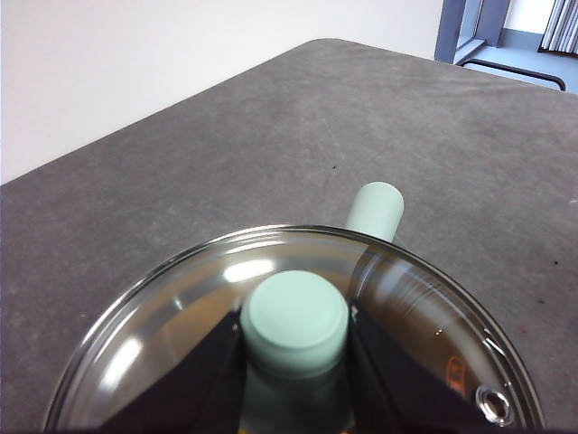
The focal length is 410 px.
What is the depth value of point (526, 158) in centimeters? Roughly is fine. About 50 centimetres.
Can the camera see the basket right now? nope
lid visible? yep
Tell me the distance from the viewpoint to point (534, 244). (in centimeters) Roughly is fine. Roughly 39 centimetres from the viewpoint.
